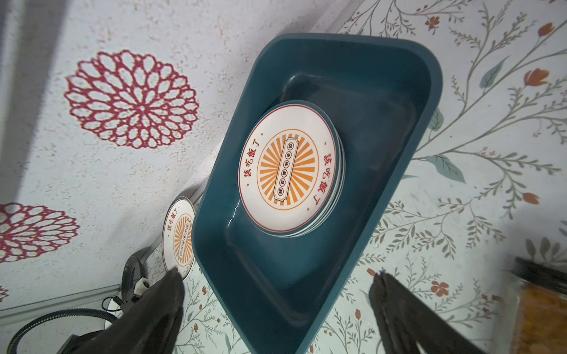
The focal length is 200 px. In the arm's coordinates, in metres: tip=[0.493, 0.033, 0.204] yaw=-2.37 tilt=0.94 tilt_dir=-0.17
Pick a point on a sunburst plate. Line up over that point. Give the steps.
Sunburst plate: at (288, 168)
Spot straight below the gripper: (355, 256)
Error right in the picture ≈ -0.096 m
Error up in the picture ≈ 0.099 m
Picture right, in the arm's axes = (cos(yaw), sin(yaw)) = (cos(-2.37), sin(-2.37)) = (-0.717, -0.697)
Picture up, in the arm's axes = (-sin(yaw), cos(yaw)) = (0.697, -0.717)
Move = error right × picture right + error up × picture up = -0.096 × (-0.717, -0.697) + 0.099 × (0.697, -0.717) = (0.138, -0.004) m
Goal = tip + move = (0.493, 0.033) + (0.138, -0.004) = (0.631, 0.029) m
Length of the move = √(0.138² + (-0.004)²) = 0.138 m
Lined up before the move (within 0.02 m)? 0.138 ≥ 0.02, so no
